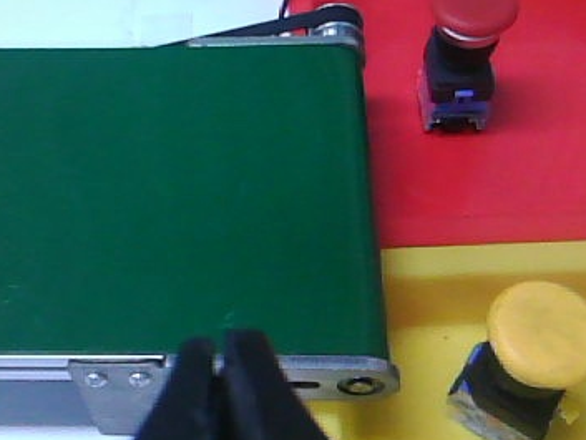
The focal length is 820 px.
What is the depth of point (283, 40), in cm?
36.3
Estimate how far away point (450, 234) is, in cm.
34.6
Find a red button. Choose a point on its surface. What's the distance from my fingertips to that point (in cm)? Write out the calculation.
Where the fingertips would meet: at (236, 401), depth: about 11.7 cm
Red button: at (477, 5), depth: about 35.8 cm
Ahead = object depth - fingertip depth = 35.8 - 11.7 = 24.1 cm
Right of the fingertips: about 11.1 cm
Down from the fingertips: about -10.6 cm
Distance = sqrt(ahead^2 + right^2 + down^2) = sqrt(24.1^2 + 11.1^2 + (-10.6)^2) = 28.6 cm
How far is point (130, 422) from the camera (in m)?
0.324
